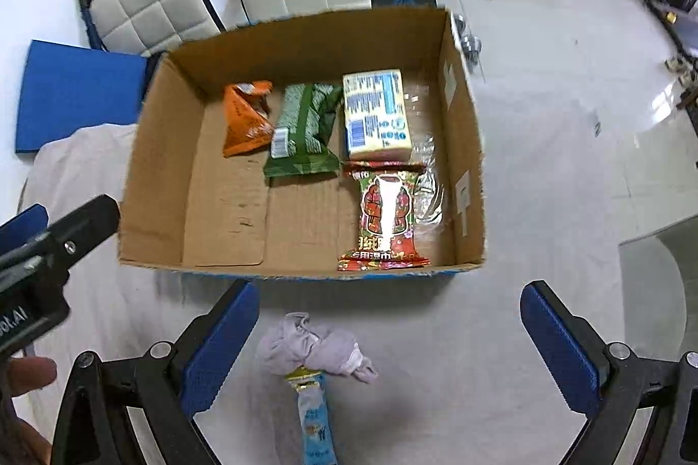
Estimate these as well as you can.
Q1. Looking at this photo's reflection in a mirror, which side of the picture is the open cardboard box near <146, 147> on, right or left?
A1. Right.

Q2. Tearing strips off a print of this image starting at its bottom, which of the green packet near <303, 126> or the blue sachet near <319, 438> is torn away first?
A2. The blue sachet.

